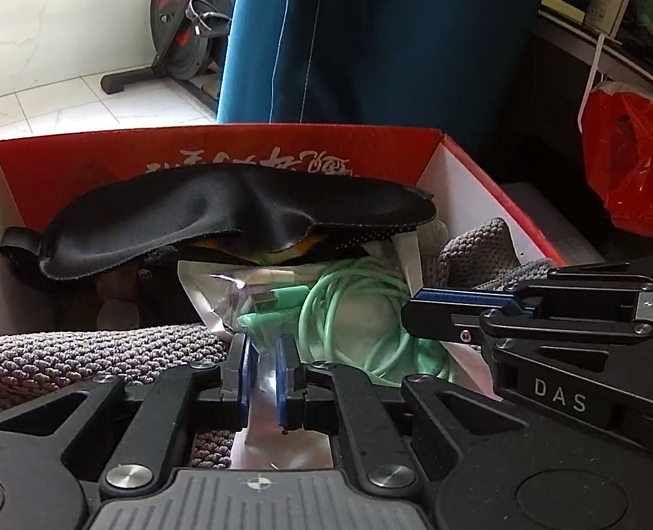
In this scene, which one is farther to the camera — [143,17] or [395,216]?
[143,17]

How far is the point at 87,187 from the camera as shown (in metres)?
0.229

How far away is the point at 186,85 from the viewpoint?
5.195 feet

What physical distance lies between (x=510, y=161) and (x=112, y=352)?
1.886 feet

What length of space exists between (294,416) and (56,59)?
1.940m

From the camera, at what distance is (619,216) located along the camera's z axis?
0.365m

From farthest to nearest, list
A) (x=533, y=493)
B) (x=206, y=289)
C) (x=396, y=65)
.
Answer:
(x=396, y=65) → (x=206, y=289) → (x=533, y=493)

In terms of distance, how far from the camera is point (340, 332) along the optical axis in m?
0.190

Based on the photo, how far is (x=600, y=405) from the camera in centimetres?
10.3

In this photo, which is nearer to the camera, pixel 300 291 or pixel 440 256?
pixel 300 291

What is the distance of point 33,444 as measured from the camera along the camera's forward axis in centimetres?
5.8

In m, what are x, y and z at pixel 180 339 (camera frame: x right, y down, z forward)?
(-0.051, 0.027, 0.150)

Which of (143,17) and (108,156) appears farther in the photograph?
(143,17)

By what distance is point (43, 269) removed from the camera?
17.7 centimetres

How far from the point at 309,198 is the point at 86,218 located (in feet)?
0.391

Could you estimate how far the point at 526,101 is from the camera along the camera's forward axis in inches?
21.07

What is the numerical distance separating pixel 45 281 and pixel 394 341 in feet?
0.582

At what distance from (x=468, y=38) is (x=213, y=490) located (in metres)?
0.425

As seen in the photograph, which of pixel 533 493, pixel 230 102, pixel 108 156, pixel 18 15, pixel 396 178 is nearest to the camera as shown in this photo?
pixel 533 493

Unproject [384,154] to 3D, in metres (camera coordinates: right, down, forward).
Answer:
(0.042, -0.077, 0.306)

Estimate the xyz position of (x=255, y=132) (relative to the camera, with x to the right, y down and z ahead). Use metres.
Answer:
(-0.041, -0.079, 0.256)

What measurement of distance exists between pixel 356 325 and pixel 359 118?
11.28 inches

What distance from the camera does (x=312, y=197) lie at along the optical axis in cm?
23.2
